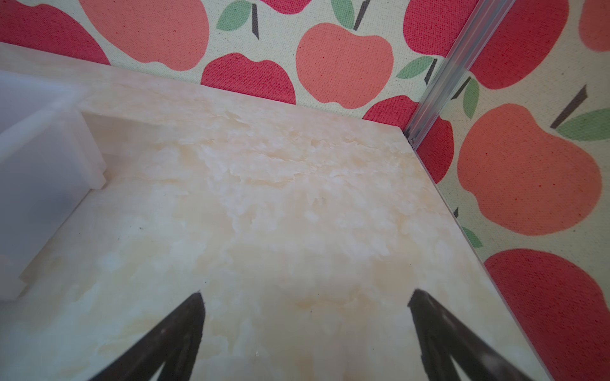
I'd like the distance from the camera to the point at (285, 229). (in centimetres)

22.1

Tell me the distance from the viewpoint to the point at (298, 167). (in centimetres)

29.0

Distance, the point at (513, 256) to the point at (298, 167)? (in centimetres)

30.5

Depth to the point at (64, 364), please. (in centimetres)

12.4

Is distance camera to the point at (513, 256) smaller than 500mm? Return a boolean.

True

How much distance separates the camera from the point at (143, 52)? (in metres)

0.375

